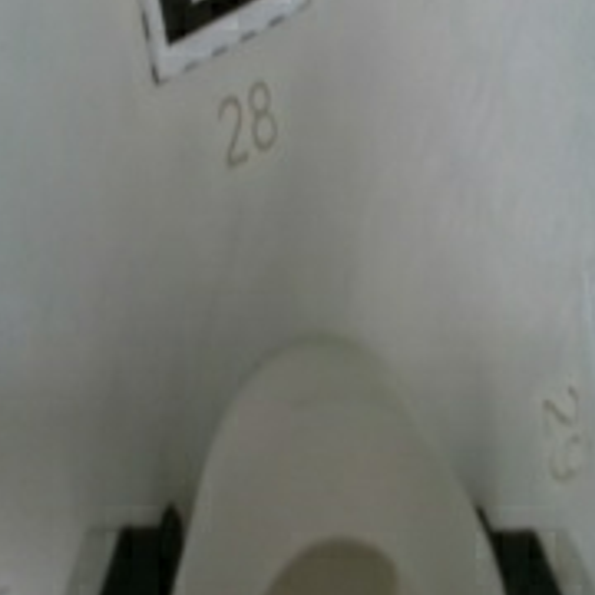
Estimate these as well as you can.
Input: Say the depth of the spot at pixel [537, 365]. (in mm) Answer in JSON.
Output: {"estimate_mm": 91}
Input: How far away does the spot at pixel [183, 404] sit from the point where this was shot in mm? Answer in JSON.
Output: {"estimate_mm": 89}
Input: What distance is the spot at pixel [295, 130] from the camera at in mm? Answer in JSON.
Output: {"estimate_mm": 86}
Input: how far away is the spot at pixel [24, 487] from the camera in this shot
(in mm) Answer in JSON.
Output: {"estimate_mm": 89}
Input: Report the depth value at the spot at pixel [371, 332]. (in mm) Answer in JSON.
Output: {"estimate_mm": 89}
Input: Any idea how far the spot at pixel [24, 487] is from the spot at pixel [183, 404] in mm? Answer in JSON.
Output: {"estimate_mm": 28}
